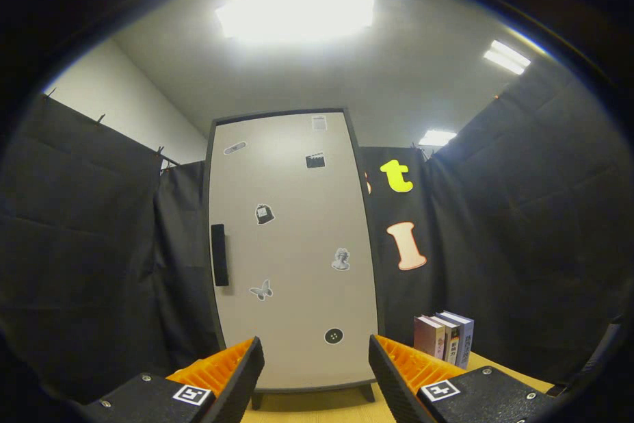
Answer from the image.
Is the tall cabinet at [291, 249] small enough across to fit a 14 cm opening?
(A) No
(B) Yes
(A) No
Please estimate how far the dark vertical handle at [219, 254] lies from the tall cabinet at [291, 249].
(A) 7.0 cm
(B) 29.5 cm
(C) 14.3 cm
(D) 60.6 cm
(C) 14.3 cm
